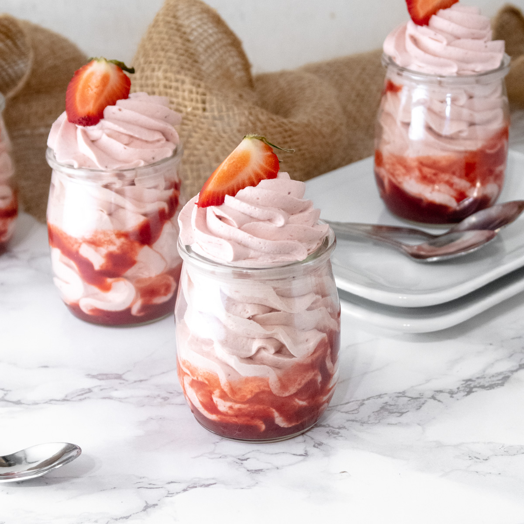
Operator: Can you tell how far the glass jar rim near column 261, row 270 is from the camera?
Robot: About 41.6 cm from the camera.
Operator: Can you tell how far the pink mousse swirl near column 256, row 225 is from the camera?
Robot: About 42.4 cm from the camera.
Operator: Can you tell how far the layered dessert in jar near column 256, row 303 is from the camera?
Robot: About 42.1 cm from the camera.
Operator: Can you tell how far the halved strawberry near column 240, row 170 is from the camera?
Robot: About 43.0 cm from the camera.
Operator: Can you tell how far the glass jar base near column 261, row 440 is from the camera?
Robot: About 45.3 cm from the camera.
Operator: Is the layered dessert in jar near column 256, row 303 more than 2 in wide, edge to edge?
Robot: yes
